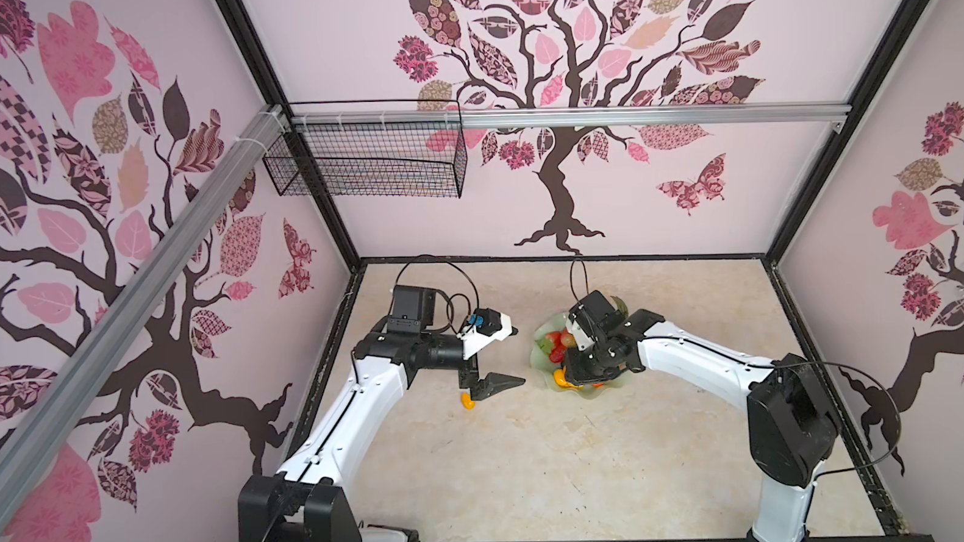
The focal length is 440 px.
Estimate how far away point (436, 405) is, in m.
0.958
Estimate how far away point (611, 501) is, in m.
0.833
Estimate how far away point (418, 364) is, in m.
0.609
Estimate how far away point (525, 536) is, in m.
0.798
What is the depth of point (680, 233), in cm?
123.2
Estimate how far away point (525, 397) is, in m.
0.970
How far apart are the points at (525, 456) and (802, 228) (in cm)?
91.4
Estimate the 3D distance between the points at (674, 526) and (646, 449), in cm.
14.7
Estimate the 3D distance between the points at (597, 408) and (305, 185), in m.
0.850
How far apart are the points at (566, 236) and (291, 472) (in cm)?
92.3
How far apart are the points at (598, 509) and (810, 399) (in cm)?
47.3
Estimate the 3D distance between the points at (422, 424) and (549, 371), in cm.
29.0
